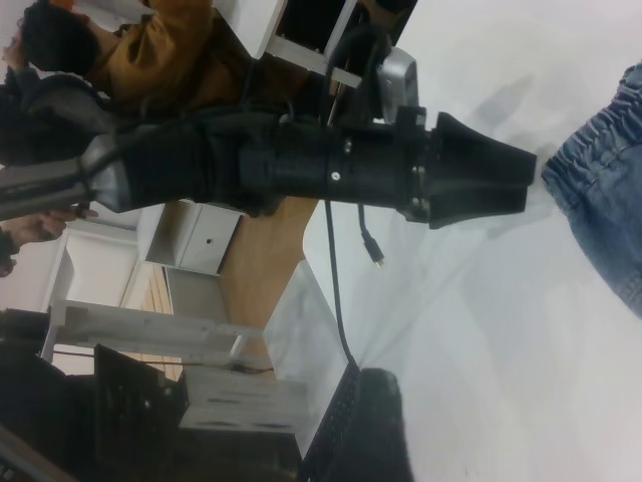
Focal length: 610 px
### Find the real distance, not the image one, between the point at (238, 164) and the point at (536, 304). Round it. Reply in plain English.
approx 10in

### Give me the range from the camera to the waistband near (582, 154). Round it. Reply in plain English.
Maybe 16in.

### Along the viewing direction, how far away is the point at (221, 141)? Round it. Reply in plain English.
It's 16in away.

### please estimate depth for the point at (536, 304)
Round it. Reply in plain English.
19in from the camera.

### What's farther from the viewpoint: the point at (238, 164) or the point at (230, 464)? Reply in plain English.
Probably the point at (230, 464).

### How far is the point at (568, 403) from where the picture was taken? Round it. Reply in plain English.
Maybe 17in.

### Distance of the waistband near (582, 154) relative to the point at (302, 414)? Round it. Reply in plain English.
Looks like 39in.

